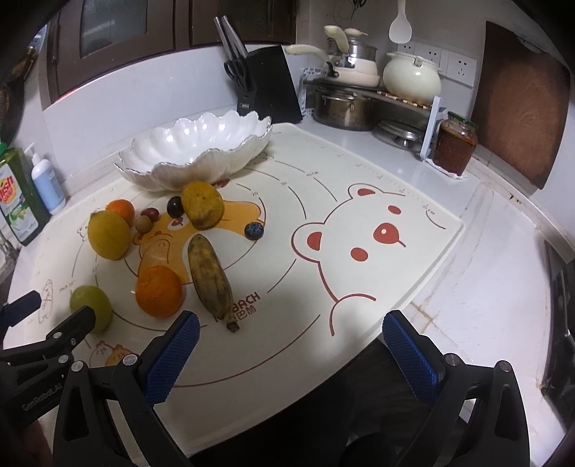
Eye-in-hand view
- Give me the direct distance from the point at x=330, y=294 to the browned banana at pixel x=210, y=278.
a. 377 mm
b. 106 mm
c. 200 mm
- b
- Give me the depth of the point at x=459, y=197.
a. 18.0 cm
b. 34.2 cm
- b
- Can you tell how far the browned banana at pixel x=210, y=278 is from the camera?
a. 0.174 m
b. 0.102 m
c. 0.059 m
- a
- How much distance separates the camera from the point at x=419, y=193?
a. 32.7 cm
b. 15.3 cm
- a
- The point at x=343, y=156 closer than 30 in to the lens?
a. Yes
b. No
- a
